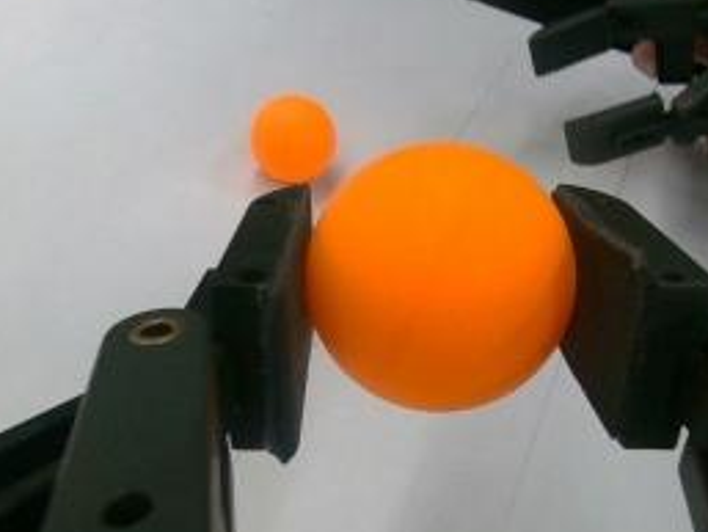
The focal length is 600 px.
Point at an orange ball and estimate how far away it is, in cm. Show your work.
Location: (293, 133)
Endpoints: (252, 139), (334, 139)
Apparent span = 334 - 252 = 82 px
Physical span ~ 3.7 cm
Depth = focal length * physical span / apparent span = 600 * 3.7 / 82 = 27.1 cm
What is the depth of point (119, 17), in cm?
35.8
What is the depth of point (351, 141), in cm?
31.9
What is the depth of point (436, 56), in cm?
38.5
